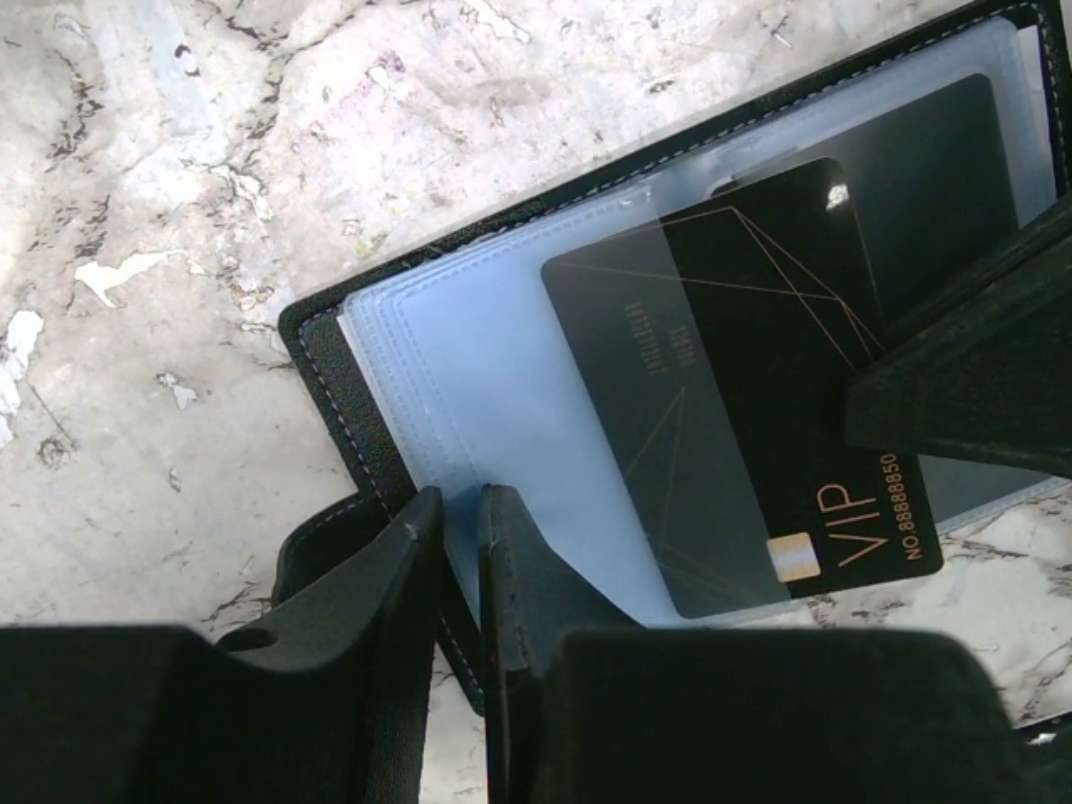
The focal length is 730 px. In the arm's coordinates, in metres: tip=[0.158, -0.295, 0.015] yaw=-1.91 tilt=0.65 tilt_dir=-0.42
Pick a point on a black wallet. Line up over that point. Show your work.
Black wallet: at (330, 536)
Going straight down, the gripper lands at: (462, 498)
Error right in the picture ≈ -0.027 m
Error up in the picture ≈ -0.010 m
Picture right, in the arm's axes = (cos(yaw), sin(yaw)) = (cos(-1.91), sin(-1.91)) = (-0.333, -0.943)
Picture up, in the arm's axes = (-sin(yaw), cos(yaw)) = (0.943, -0.333)
Move = error right * picture right + error up * picture up = -0.027 * (-0.333, -0.943) + (-0.010) * (0.943, -0.333) = (0.000, 0.029) m
New position = tip + move = (0.158, -0.295) + (0.000, 0.029) = (0.158, -0.266) m
Distance to move = sqrt(0.000^2 + 0.029^2) = 0.029 m
Lined up already (within 0.02 m)? 0.029 >= 0.02, so no
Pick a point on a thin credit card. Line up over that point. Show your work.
Thin credit card: at (714, 305)
Going straight down, the gripper lands at: (462, 498)
Error right in the picture ≈ 0.049 m
Error up in the picture ≈ 0.039 m
Picture right, in the arm's axes = (cos(yaw), sin(yaw)) = (cos(-1.91), sin(-1.91)) = (-0.333, -0.943)
Picture up, in the arm's axes = (-sin(yaw), cos(yaw)) = (0.943, -0.333)
Move = error right * picture right + error up * picture up = 0.049 * (-0.333, -0.943) + 0.039 * (0.943, -0.333) = (0.020, -0.059) m
New position = tip + move = (0.158, -0.295) + (0.020, -0.059) = (0.178, -0.354) m
Distance to move = sqrt(0.020^2 + (-0.059)^2) = 0.062 m
Lined up already (within 0.02 m)? 0.062 >= 0.02, so no
